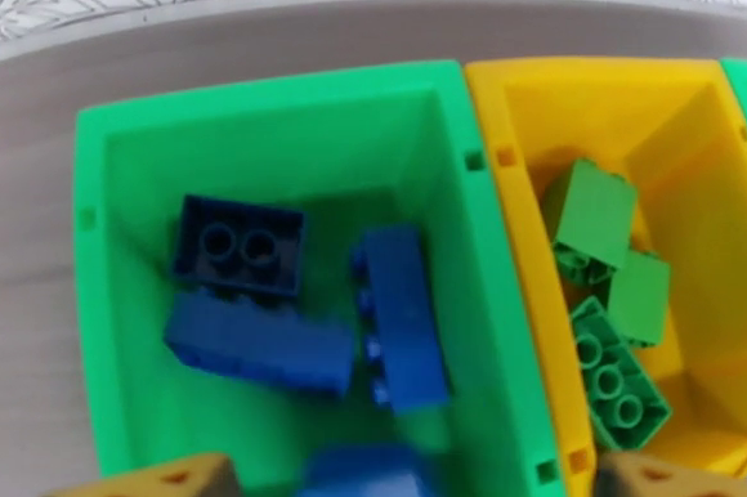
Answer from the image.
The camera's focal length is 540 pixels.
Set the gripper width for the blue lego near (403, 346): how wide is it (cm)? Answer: It's about 2.0 cm across.
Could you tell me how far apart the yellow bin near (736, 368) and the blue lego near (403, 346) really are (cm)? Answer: My estimate is 14.6 cm.
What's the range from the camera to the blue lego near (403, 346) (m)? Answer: The camera is 0.175 m from the blue lego near (403, 346).
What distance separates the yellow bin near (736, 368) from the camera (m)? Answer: Close to 0.192 m.
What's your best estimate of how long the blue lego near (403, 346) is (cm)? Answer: Best guess, 6.3 cm.
